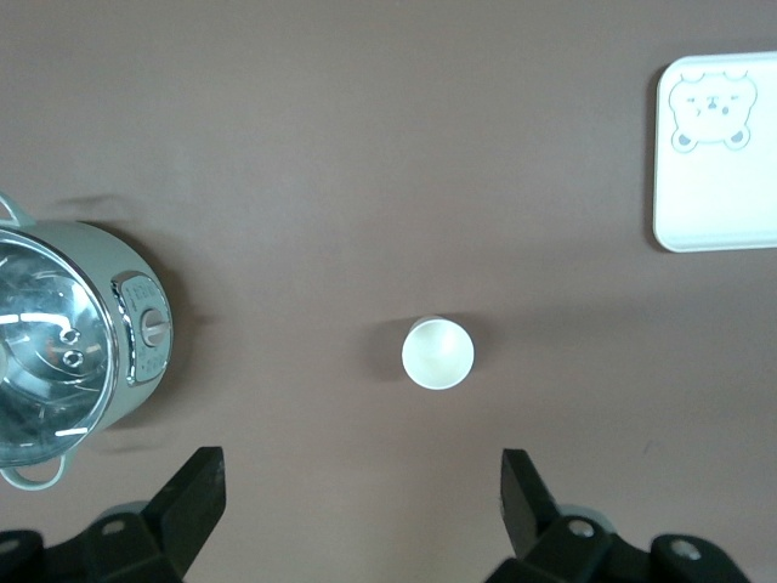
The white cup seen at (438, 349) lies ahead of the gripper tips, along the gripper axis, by 34 centimetres.
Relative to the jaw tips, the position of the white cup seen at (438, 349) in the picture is higher.
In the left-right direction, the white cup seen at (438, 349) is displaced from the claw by 6 centimetres right.
